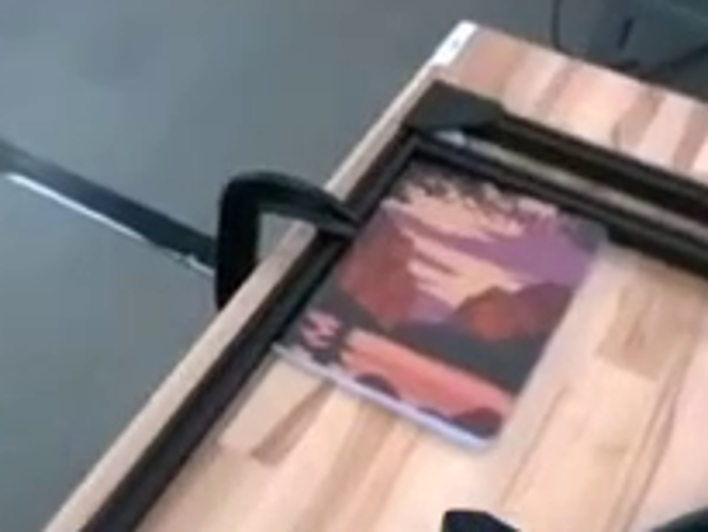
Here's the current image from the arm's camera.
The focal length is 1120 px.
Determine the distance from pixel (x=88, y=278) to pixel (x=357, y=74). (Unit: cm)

82.2 cm.

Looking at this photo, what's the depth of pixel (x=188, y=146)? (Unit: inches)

89.1 in.

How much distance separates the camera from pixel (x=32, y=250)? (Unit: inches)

79.5 in.

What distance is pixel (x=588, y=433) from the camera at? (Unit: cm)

73.1 cm.

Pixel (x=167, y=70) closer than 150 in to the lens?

Yes.

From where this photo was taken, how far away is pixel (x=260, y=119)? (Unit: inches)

92.4 in.

